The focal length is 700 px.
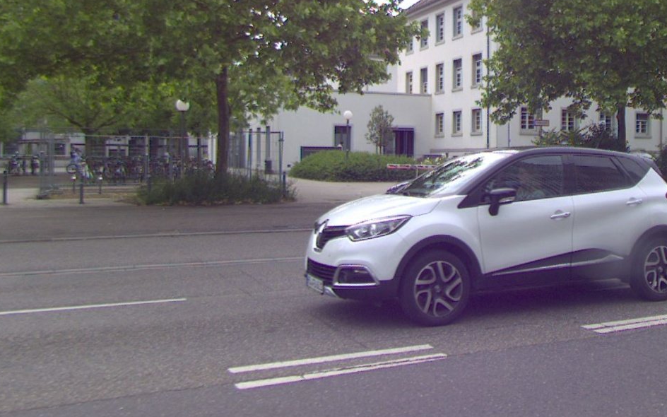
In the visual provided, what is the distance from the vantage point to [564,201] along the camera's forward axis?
655cm

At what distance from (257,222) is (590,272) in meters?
8.94

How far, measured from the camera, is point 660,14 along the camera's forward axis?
19430mm

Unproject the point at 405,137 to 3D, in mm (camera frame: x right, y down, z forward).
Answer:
(5558, -5199, 52848)

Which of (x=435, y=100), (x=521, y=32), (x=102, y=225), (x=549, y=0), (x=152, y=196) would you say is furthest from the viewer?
(x=435, y=100)

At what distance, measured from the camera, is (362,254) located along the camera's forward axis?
6491mm

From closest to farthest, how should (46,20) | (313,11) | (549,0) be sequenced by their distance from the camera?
(313,11)
(46,20)
(549,0)

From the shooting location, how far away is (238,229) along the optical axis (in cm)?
1416

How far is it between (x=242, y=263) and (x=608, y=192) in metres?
5.44

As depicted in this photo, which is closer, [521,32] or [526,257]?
[526,257]

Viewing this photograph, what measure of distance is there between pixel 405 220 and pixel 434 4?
4222 cm

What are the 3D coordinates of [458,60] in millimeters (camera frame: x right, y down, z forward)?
(7933, -8947, 42831)

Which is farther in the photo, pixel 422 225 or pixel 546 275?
pixel 546 275

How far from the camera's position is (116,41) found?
1893 cm

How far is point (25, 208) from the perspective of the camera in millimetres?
17135

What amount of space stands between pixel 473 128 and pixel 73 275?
3450 centimetres

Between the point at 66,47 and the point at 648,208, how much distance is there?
15.6 meters

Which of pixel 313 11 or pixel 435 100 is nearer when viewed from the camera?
pixel 313 11

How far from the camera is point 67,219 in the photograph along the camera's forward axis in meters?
15.2

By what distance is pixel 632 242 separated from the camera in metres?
6.79

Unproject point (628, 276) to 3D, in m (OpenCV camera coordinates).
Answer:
(3.56, 0.81, 8.07)

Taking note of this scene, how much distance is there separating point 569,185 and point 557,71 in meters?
20.6

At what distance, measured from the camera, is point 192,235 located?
13135 millimetres
